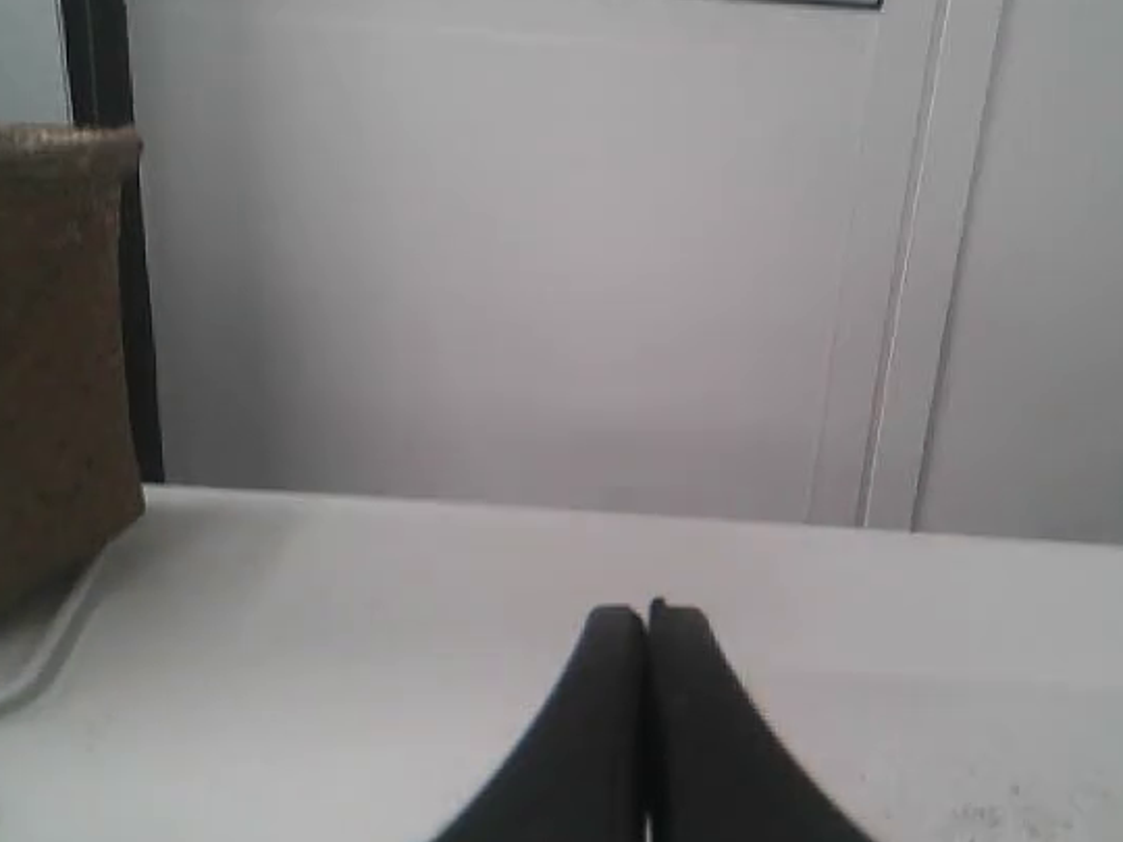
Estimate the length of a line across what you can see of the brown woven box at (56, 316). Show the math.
True size ≈ 25.3 cm
Endpoints: (56, 127), (56, 581)
Size in pixels = 581 − 127 = 454 px
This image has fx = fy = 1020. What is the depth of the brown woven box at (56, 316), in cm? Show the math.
Distance from the camera = focal length × true size ÷ size in pixels = 1020 × 25.3 ÷ 454 = 56.8 cm
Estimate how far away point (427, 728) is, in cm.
51.0
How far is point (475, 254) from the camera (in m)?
1.014
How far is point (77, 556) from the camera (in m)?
0.597
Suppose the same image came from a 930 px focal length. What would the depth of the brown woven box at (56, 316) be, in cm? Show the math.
Distance from the camera = focal length × true size ÷ size in pixels = 930 × 25.3 ÷ 454 = 51.8 cm
